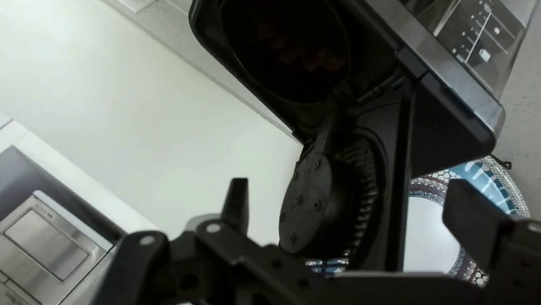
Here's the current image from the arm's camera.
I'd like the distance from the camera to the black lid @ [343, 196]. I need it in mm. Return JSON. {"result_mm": 242}
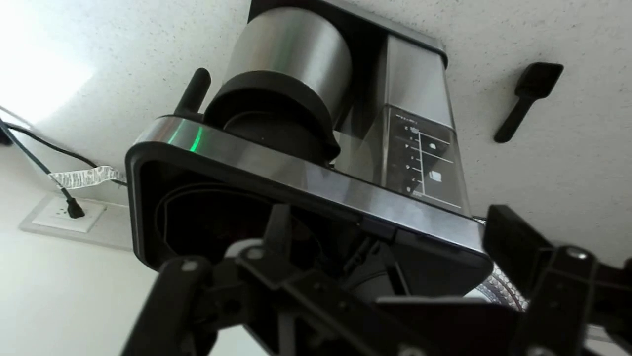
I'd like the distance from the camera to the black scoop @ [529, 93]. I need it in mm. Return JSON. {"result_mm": 479}
